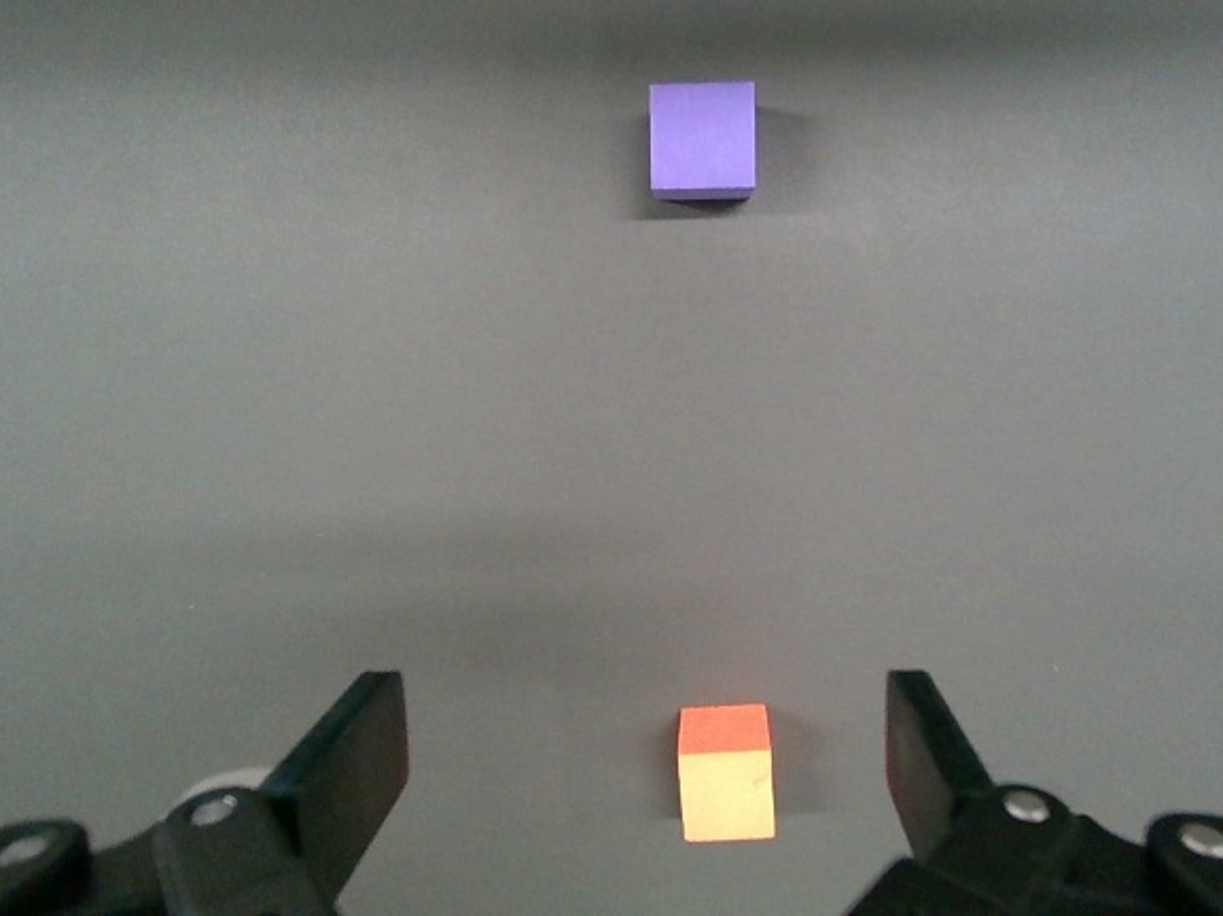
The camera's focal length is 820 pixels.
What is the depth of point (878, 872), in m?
0.60
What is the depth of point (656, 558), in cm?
56.9
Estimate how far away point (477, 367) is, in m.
0.56
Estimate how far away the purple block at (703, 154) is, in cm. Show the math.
Real size ~ 6.4 cm
Endpoints: (703, 83), (703, 198)
Apparent size = 198 - 83 = 115 px
Distance = focal length * real size / apparent size = 820 * 6.4 / 115 = 45.6 cm
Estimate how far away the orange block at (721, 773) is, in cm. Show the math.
Real size ~ 5.9 cm
Endpoints: (679, 776), (770, 770)
Apparent size = sqrt((770 - 679)**2 + (776 - 770)**2) = 91 px
Distance = focal length * real size / apparent size = 820 * 5.9 / 91 = 53.2 cm
